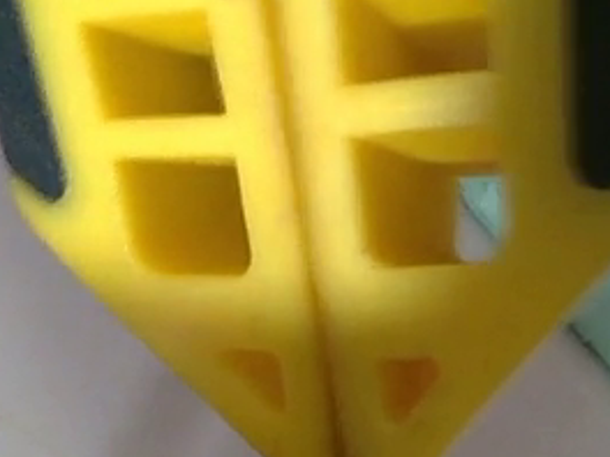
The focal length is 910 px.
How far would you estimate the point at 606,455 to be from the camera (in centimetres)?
35.5

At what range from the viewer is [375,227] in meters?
0.064

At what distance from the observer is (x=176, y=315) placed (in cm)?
7.1

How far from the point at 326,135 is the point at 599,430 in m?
0.338

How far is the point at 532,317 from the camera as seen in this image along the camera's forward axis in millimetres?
62

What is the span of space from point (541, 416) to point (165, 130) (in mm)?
325

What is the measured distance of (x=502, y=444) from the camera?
34.4 centimetres

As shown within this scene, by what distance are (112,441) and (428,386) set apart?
244 millimetres

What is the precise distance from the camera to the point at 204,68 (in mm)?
70

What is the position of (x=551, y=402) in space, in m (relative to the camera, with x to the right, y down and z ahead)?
(0.101, 0.071, 0.370)

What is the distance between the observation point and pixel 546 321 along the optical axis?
0.062m

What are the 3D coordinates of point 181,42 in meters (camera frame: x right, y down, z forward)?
(-0.009, -0.014, 0.066)

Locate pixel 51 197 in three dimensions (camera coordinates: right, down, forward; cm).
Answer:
(-1.9, -0.2, 7.0)

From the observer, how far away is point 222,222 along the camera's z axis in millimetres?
72

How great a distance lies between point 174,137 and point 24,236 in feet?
1.002

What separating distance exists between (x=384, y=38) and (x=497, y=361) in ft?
0.079

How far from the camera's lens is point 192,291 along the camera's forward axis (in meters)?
0.070

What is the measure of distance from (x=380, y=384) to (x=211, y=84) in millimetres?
26
